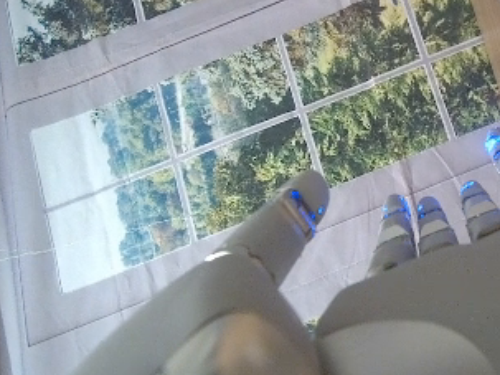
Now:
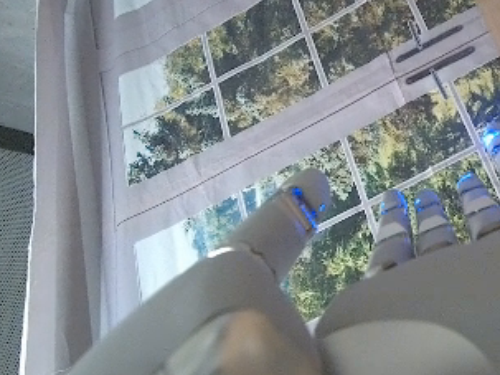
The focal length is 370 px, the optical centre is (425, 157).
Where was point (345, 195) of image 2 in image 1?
[279, 99]
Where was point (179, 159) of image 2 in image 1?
[82, 40]
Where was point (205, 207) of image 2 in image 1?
[116, 98]
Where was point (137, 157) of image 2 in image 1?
[28, 32]
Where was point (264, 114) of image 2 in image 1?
out of view
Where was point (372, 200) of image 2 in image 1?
[308, 107]
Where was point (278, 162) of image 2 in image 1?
[202, 56]
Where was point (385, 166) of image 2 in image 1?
[324, 71]
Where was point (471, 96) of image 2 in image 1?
[422, 5]
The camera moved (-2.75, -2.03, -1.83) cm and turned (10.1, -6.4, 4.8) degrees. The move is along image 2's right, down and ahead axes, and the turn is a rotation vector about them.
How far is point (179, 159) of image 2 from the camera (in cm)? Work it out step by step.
In image 1: (82, 40)
Lens distortion: small, but non-square pixels can throw off triangulation
Depth ≈ 65.3 cm
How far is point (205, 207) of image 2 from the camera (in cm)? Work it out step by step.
In image 1: (116, 98)
Lens distortion: small
With the camera's turn undone = (116, 98) rotated by (-10.1, 6.4, -4.8) degrees = (181, 188)
Parallax in x = 181 - 205 = -24 px
Pixels from centre = 181 - 425 = -244 px
Depth = (focal length · move right - pixels from centre · move ahead) / parallax = (370 · (-2.75) - (-244) · (-1.83)) / (-24) = (-1017.5 - 446.52) / (-24) = -1464.02 / (-24) = 61.0 cm
